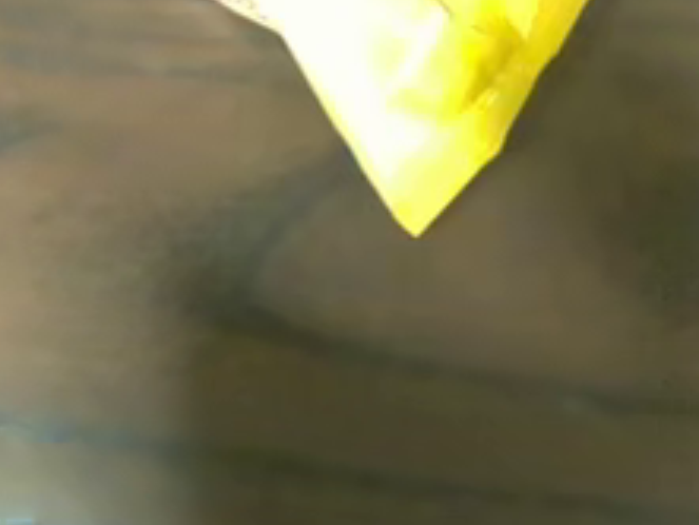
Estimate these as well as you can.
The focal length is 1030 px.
how far away is the surface at (384, 55) from the camera in this shot
Approximately 188 millimetres
The surface at (14, 317) is less than 100 millimetres from camera, true?
No
Please verify whether the lens is less than 160 millimetres from the surface at (251, 422).
No
how far away is the surface at (640, 450) from the camera in this shot
Approximately 207 millimetres
Can you estimate how far the surface at (694, 245) is from the surface at (14, 317)?
Approximately 139 millimetres
So how far away from us is the surface at (121, 460) in this picture?
Approximately 197 millimetres
Can you measure the surface at (121, 460) to the surface at (384, 55)?
Approximately 91 millimetres
Tell me the distance from the viewpoint to the surface at (324, 377).
Approximately 205 millimetres
